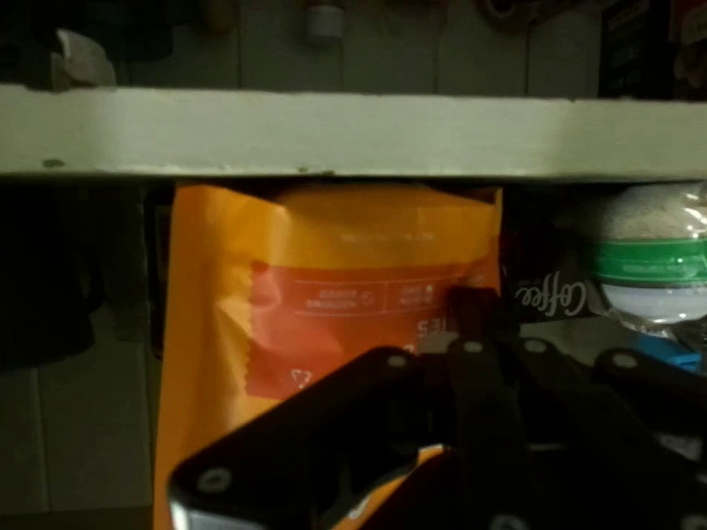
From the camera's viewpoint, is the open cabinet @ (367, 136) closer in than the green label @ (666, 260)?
yes

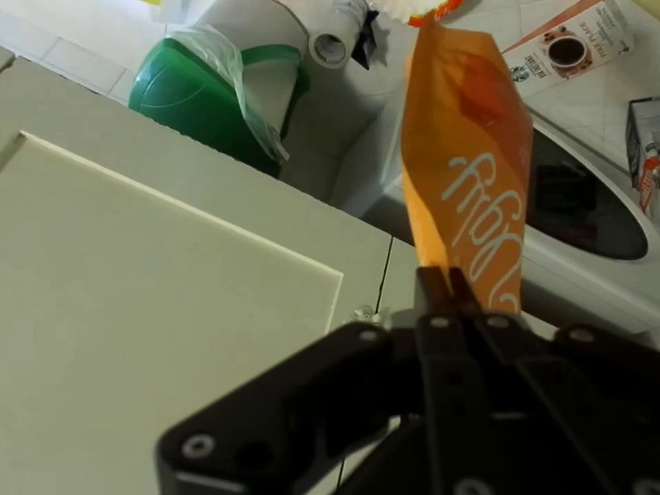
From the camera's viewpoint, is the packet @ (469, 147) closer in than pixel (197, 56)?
yes

